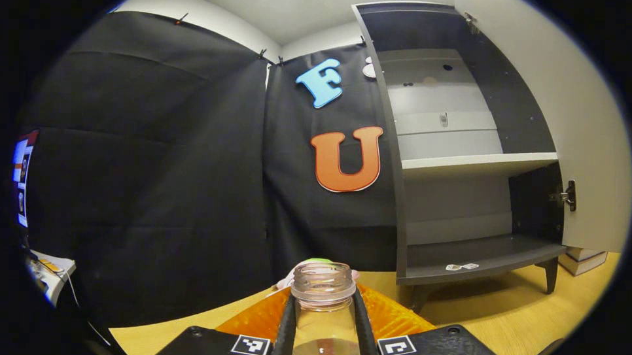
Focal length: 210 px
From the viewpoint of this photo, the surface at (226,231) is 31.9 inches away.
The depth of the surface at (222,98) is 35.7 inches.
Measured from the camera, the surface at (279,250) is 35.7 inches away.
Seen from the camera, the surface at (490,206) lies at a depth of 17.7 inches.
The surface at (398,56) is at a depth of 24.9 inches.
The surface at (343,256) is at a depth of 31.3 inches.
